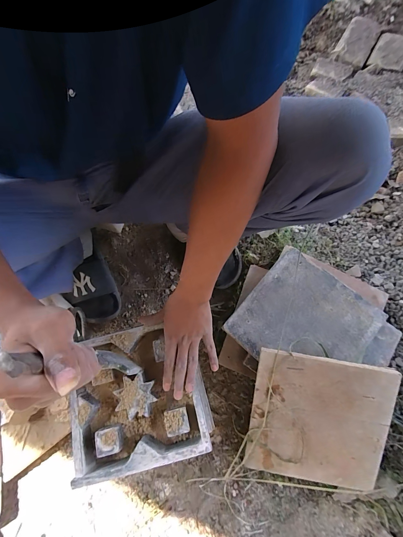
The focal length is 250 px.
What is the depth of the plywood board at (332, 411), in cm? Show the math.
Opposite edges: (251, 410), (388, 434)
Real size ~ 26.1 cm
Apparent size = sqrt((388 - 251)**2 + (434 - 410)**2) = 139 px
Depth = focal length * real size / apparent size = 250 * 26.1 / 139 = 46.9 cm
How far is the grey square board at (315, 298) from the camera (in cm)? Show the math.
Opposite edges: (255, 286), (361, 363)
Real size ~ 27.6 cm
Apparent size = sqrt((361 - 255)**2 + (363 - 286)**2) = 131 px
Depth = focal length * real size / apparent size = 250 * 27.6 / 131 = 52.7 cm
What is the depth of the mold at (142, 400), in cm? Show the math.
Opposite edges: (140, 325), (140, 472)
Real size ~ 27.1 cm
Apparent size = 472 - 325 = 147 px
Depth = focal length * real size / apparent size = 250 * 27.1 / 147 = 46.1 cm
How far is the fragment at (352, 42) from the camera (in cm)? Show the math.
Opposite edges: (369, 18), (344, 63)
Real size ~ 17.0 cm
Apparent size = sqrt((369 - 344)**2 + (63 - 18)**2) = 51 px
Depth = focal length * real size / apparent size = 250 * 17.0 / 51 = 83.3 cm
